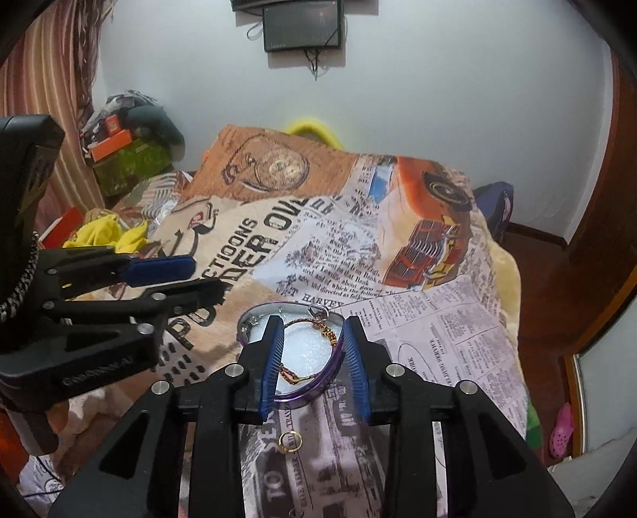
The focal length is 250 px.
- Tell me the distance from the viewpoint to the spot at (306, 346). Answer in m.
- Approximately 0.207 metres.
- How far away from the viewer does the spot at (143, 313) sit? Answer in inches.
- About 3.5 inches from the camera.
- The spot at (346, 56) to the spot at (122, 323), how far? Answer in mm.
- Approximately 1356 millimetres.
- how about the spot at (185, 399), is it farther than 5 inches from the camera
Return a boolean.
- False
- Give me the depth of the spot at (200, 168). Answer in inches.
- It's about 23.2 inches away.
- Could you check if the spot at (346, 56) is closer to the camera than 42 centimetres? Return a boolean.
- False
